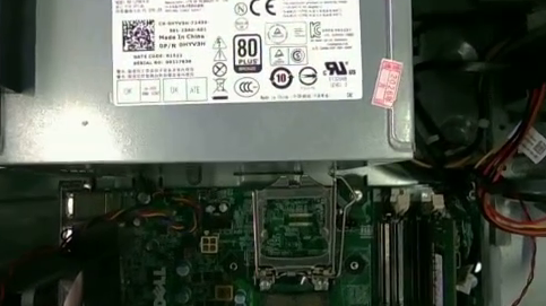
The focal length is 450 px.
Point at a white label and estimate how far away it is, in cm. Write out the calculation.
Location: (262, 34)
Edges: (112, 39), (360, 32)
Apparent size = sqrt((360 - 112)^2 + (39 - 32)^2) = 248 px
Physical size ≈ 7.7 cm
Distance from the camera = focal length * physical size / apparent size = 450 * 7.7 / 248 = 14.0 cm
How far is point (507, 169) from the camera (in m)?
0.282
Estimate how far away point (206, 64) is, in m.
0.139
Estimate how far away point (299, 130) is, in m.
0.139
